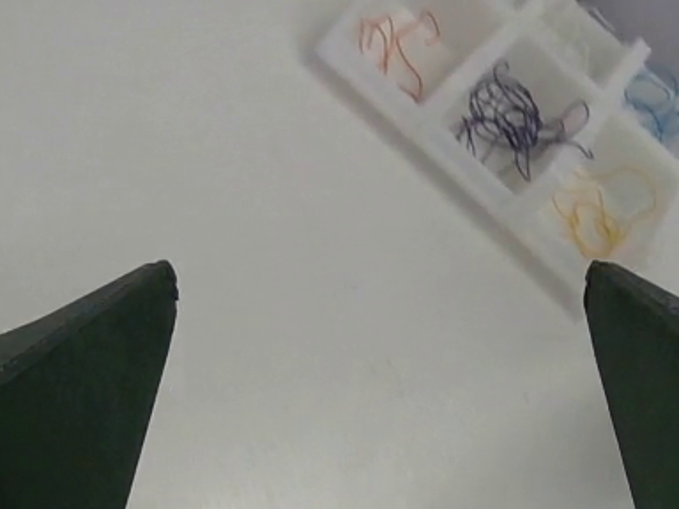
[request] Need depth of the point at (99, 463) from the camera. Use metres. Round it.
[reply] 0.12
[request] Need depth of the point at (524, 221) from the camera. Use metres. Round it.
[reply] 0.63
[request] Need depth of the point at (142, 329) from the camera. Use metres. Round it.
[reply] 0.13
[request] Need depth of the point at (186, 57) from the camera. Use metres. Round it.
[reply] 0.60
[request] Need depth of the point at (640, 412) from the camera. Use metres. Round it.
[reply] 0.12
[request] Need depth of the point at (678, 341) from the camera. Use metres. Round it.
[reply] 0.10
